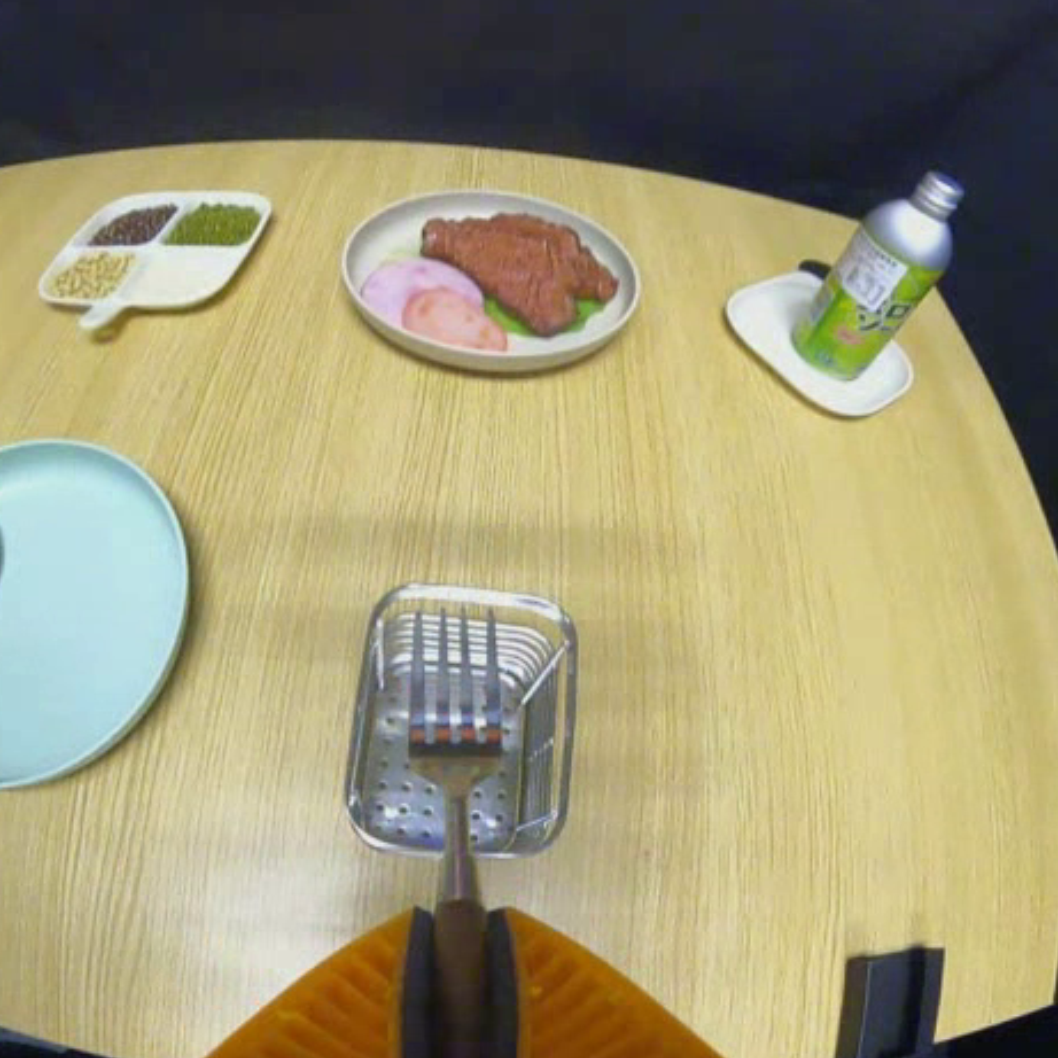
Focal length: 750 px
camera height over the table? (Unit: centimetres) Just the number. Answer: 33.8
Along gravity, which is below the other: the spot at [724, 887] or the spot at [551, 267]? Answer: spot at [724, 887]
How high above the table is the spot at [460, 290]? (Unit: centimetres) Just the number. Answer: 1.8
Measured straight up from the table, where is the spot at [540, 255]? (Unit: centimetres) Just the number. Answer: 3.8
